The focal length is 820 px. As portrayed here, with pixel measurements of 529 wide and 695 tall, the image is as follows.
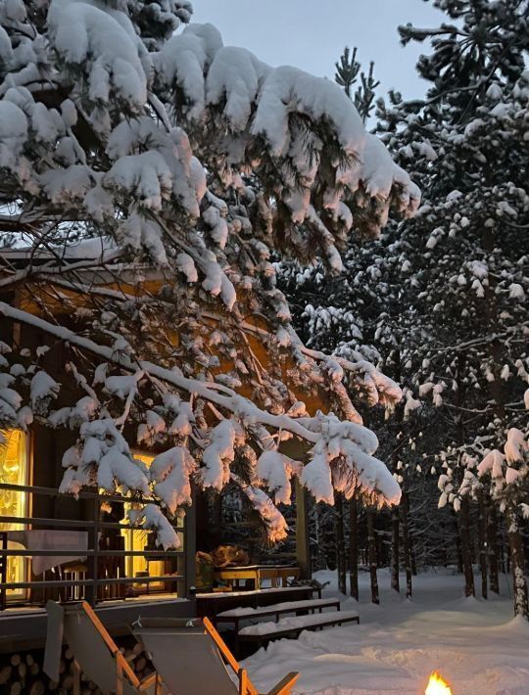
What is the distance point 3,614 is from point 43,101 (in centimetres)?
388

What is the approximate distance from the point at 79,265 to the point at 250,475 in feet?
7.12

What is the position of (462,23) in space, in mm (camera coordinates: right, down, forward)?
(3668, -6005, 15102)

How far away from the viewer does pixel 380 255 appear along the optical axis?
19328mm

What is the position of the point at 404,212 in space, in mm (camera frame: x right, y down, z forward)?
(832, -803, 4867)

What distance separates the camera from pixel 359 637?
11734mm

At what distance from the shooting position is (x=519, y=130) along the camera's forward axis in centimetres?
1420

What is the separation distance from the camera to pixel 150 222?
14.8ft

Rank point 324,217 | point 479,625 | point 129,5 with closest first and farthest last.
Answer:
point 324,217
point 129,5
point 479,625

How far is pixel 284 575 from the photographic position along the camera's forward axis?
12938 millimetres

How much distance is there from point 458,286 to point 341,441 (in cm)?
1007

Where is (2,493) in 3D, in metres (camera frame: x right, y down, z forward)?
(-3.18, 1.78, 9.91)

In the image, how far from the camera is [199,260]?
18.0 ft

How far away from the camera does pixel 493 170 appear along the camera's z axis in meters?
15.4

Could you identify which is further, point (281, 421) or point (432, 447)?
point (432, 447)

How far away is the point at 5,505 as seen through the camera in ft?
32.5

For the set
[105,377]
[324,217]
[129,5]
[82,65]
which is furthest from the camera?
[129,5]

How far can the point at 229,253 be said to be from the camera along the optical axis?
6.70m

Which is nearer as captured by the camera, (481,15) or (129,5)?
(129,5)

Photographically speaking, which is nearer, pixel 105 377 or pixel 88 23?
pixel 88 23

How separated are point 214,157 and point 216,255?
132 centimetres

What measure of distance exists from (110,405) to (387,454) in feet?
54.1

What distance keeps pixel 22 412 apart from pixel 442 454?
33.7 ft
